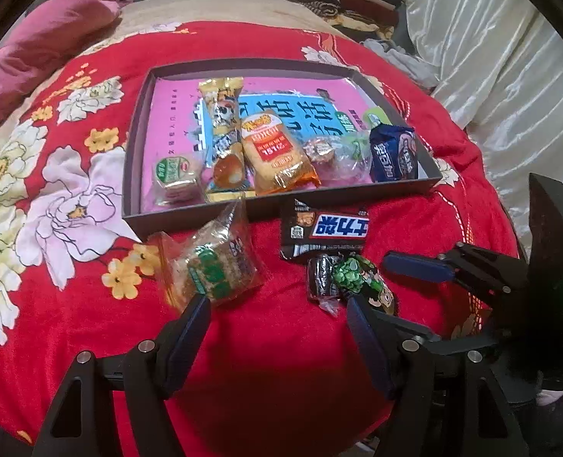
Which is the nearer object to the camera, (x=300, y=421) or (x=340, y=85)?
(x=300, y=421)

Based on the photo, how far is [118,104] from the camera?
0.20m

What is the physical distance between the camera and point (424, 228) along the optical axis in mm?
209

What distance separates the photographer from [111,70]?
24.0cm

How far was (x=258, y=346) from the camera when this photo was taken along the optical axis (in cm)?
13.7

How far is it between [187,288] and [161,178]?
80 mm

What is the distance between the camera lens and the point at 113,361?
6.2 cm

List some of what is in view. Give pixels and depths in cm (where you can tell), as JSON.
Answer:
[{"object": "pale curtain", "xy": [496, 69]}, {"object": "dark tray", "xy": [247, 63], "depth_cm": 25.9}, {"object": "green cartoon", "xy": [347, 280], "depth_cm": 14.8}, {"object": "green label", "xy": [217, 268], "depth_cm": 12.6}]

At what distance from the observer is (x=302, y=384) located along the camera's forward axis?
5.16 inches

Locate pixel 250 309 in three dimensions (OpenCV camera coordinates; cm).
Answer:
(-2.0, 5.3, 14.7)

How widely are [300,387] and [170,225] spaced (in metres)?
0.14

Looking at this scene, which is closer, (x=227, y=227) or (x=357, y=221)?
(x=227, y=227)

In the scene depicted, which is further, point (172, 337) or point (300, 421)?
point (300, 421)

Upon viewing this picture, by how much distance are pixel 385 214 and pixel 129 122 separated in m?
0.27

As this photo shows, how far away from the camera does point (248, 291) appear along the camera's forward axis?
0.15 m

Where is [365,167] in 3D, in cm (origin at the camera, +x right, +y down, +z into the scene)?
(7.1, -5.2, 18.9)

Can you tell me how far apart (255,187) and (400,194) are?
14.1 cm

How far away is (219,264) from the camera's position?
127 millimetres
